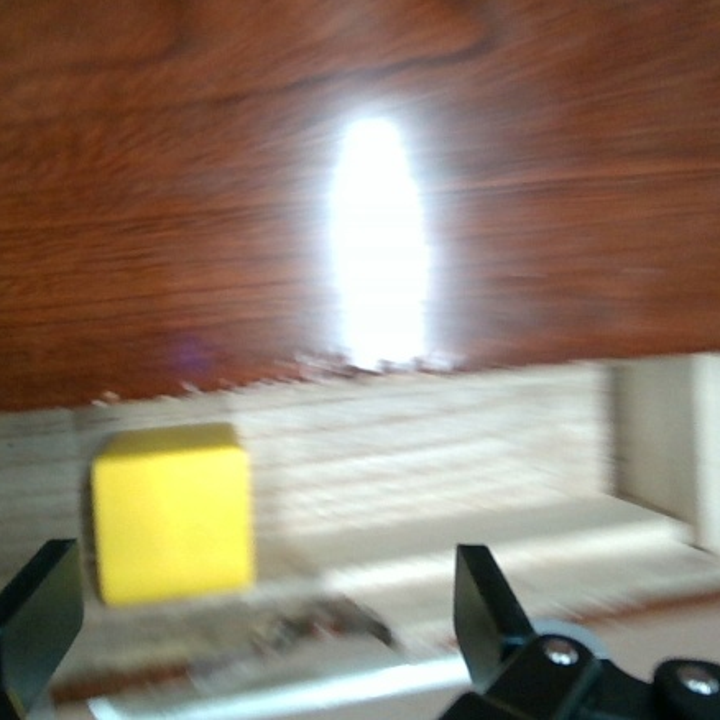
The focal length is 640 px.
Q: left shift needed to align gripper with the yellow block at [171, 489]? Yes or no?
A: yes
Q: In gripper-forward terms, how far away is the yellow block at [171, 489] from the tips, in cm?
A: 4.3 cm
Q: vertical gripper-frame offset to the yellow block at [171, 489], in cm?
A: up 0.3 cm
